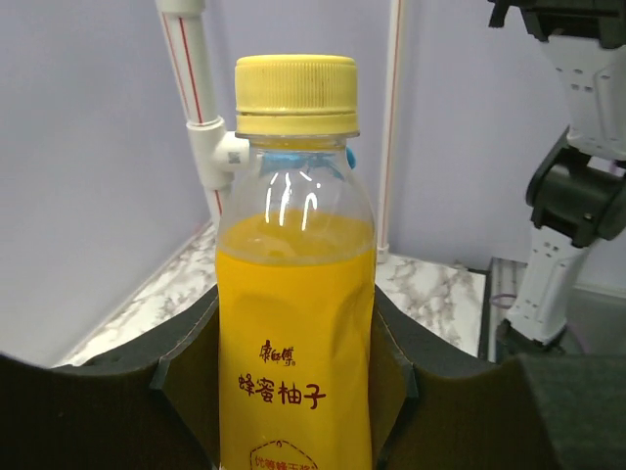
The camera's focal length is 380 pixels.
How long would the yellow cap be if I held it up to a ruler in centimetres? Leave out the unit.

2.8

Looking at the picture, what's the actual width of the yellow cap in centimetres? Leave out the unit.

1.6

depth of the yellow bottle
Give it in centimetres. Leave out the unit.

8.8

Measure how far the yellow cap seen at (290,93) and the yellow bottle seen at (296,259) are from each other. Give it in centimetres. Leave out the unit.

3.7

